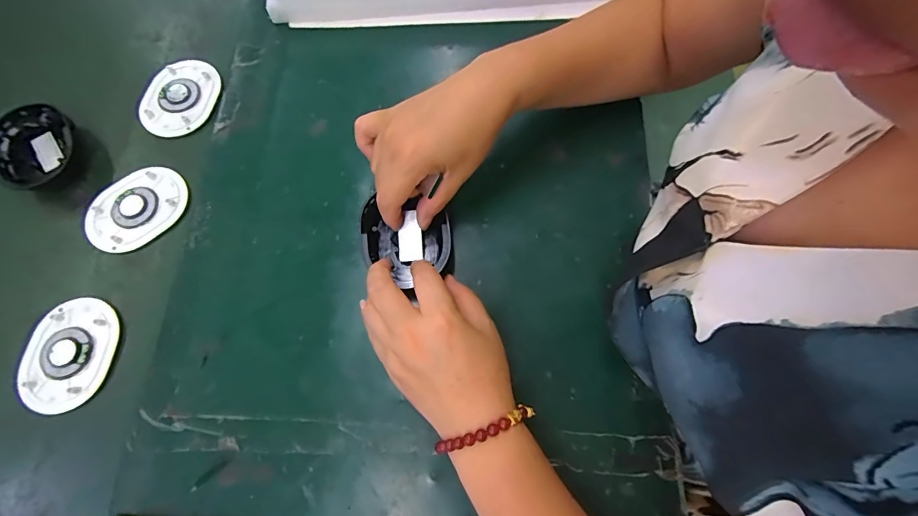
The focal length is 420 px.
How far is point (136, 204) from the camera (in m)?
0.38
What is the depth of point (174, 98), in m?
0.41
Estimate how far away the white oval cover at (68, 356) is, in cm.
34.0
